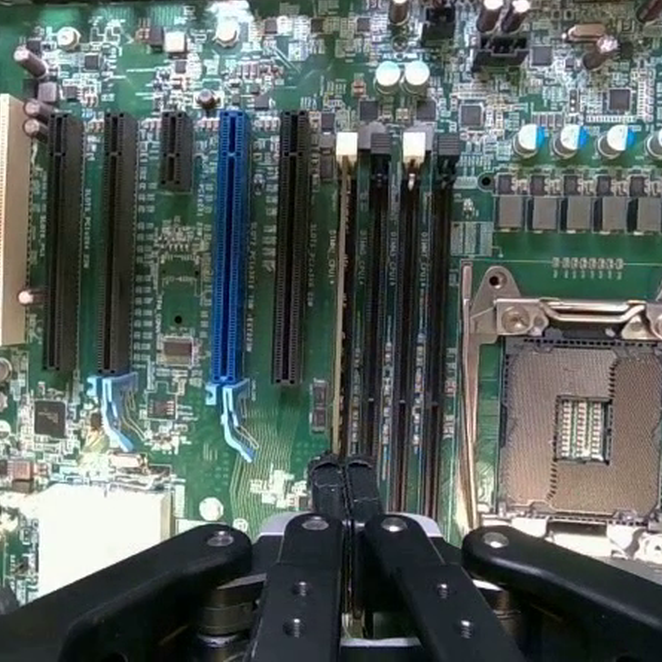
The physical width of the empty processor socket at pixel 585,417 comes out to 4.9 centimeters.
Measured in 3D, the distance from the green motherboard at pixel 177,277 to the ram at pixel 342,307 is 5.9 centimeters.
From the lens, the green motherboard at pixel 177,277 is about 20.6 centimeters away.
